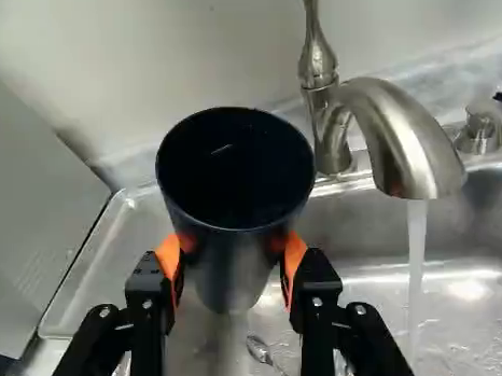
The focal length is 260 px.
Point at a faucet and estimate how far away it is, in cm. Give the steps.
Location: (486, 134)
Opposite edges: (484, 98), (484, 153)
Apparent size = 153 - 98 = 55 px
Real size: about 7.3 cm
Depth = focal length * real size / apparent size = 260 * 7.3 / 55 = 34.5 cm
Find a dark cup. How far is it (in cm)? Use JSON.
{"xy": [235, 169], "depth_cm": 14.5}
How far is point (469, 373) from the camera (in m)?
0.357
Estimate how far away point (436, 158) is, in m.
0.158
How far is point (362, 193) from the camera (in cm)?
39.5
